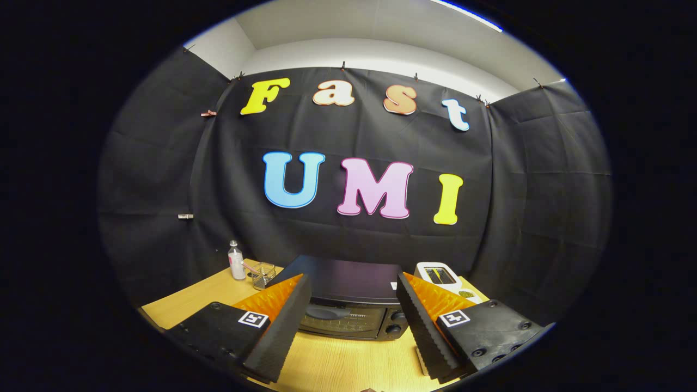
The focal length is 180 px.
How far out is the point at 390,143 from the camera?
0.863 meters

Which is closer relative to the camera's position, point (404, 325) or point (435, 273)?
point (404, 325)

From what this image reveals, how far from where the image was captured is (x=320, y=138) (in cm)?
85.3

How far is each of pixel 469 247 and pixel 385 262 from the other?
1.756ft

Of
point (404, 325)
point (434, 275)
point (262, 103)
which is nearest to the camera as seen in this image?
point (404, 325)

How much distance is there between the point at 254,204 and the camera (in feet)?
2.770

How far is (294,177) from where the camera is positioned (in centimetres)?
86.2

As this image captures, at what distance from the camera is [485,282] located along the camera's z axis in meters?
0.846

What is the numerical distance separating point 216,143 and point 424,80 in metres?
1.438

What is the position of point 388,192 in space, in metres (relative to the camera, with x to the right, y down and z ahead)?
(0.171, -0.062, 0.877)

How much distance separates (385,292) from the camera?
13.92 inches

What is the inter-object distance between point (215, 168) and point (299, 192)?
23.12 inches

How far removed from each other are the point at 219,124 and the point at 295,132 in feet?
1.935

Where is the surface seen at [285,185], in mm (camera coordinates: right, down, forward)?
(-351, -105, 862)

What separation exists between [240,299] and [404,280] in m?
0.649

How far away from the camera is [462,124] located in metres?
0.878

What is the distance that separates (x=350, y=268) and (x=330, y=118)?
2.705 feet

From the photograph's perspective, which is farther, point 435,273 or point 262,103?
point 262,103

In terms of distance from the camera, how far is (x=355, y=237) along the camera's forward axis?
875 mm

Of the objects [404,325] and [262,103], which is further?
[262,103]

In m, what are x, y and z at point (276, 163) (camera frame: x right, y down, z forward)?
(-0.408, -0.239, 0.853)

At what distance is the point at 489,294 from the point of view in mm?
834

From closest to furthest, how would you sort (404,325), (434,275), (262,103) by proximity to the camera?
(404,325), (434,275), (262,103)
